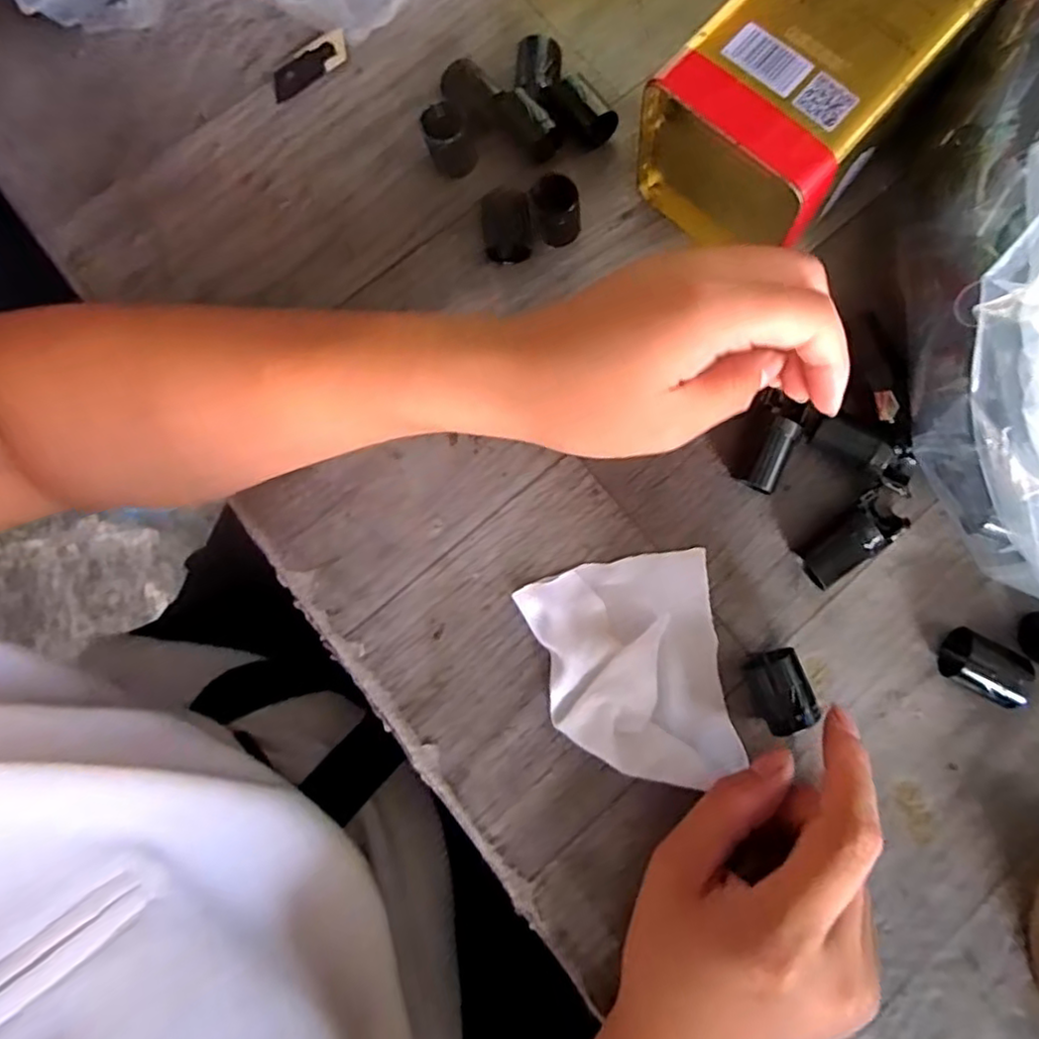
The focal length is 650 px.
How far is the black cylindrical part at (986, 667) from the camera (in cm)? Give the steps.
Edges: (938, 644), (1031, 690)
Actual size ≈ 4.3 cm
Apparent size = √((1031 − 938)² + (690 − 644)²) = 104 px
Distance from the camera = focal length × actual size ÷ apparent size = 650 × 4.3 ÷ 104 = 26.9 cm
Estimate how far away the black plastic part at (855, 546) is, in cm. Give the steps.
Edges: (807, 576), (892, 507)
Actual size ≈ 4.8 cm
Apparent size = √((892 − 807)² + (576 − 507)²) = 109 px
Distance from the camera = focal length × actual size ÷ apparent size = 650 × 4.8 ÷ 109 = 28.6 cm
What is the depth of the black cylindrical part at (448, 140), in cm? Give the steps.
Edges: (435, 102), (463, 177)
Actual size ≈ 3.9 cm
Apparent size = √((463 − 435)² + (177 − 102)²) = 80 px
Distance from the camera = focal length × actual size ÷ apparent size = 650 × 3.9 ÷ 80 = 31.7 cm
